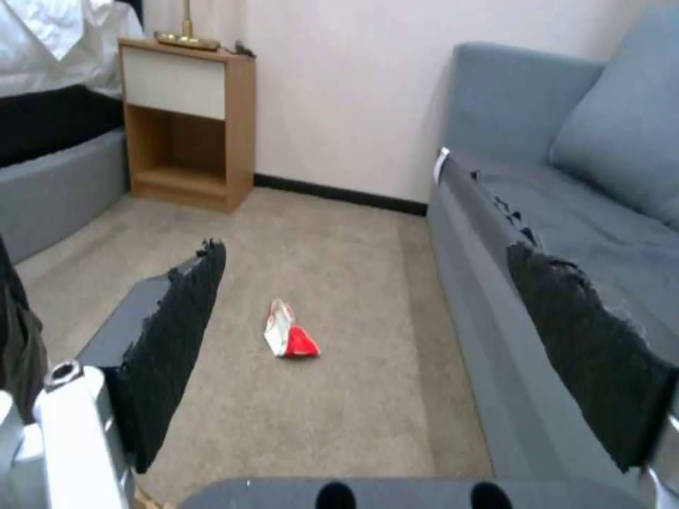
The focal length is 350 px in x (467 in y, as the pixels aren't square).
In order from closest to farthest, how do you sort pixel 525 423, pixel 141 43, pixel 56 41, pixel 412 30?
pixel 525 423 < pixel 56 41 < pixel 141 43 < pixel 412 30

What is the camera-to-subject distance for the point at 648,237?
683 millimetres

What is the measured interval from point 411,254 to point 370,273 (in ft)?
0.738

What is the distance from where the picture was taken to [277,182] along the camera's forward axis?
1.631 m

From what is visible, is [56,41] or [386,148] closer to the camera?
[56,41]

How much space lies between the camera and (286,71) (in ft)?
4.861

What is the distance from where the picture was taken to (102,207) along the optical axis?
120.5cm

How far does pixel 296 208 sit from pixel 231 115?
0.387m

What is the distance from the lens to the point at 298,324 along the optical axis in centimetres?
88.8

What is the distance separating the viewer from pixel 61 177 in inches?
40.07

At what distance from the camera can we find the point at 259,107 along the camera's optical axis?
1538 mm

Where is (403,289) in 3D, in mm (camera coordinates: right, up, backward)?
(197, -81, -1094)

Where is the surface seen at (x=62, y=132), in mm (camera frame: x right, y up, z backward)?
(-865, 287, -1061)

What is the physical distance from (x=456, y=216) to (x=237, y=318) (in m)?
0.629

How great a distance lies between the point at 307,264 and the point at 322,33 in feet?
2.525

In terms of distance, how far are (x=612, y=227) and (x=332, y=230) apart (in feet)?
2.913

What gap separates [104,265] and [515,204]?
1.074 meters

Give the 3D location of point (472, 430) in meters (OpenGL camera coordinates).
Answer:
(0.266, -0.267, -0.698)

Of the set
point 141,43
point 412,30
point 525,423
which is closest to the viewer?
point 525,423

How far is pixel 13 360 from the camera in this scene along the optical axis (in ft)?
0.799

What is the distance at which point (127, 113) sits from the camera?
1265 millimetres

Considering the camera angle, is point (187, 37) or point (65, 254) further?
point (187, 37)

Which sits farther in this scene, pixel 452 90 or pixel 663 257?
pixel 452 90
